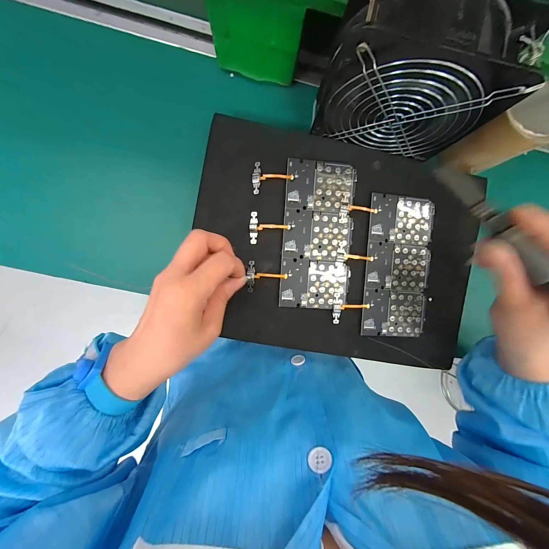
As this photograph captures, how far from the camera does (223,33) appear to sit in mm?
247

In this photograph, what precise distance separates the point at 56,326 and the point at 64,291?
274mm

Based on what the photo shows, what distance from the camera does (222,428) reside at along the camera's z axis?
0.737 ft

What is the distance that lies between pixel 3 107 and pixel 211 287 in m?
0.460

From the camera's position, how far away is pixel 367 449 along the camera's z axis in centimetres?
21.7

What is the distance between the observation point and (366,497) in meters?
0.185

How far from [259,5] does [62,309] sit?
217.8 cm

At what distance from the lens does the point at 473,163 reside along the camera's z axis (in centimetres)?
29.4

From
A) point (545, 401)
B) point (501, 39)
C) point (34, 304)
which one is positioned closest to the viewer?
point (501, 39)

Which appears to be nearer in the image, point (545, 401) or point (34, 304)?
point (545, 401)

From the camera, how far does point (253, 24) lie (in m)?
0.230

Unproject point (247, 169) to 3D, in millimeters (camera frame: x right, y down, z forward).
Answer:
(-30, -116, 269)

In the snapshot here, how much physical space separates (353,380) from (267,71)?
38.4cm

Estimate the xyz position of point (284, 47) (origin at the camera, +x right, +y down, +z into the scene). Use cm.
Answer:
(1.0, -23.2, 24.8)

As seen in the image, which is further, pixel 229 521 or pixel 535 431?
pixel 535 431

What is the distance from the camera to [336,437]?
225mm

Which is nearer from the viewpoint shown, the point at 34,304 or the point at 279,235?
the point at 279,235

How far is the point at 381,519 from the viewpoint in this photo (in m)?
0.174

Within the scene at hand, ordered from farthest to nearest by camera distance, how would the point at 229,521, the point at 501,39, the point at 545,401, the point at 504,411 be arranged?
the point at 504,411 → the point at 545,401 → the point at 501,39 → the point at 229,521

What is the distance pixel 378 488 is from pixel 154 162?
0.646 metres

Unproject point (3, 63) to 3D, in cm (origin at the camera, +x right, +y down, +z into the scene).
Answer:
(-36.6, -28.5, 32.8)

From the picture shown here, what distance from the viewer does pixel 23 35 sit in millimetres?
331

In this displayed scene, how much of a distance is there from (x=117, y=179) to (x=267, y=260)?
44.6 centimetres
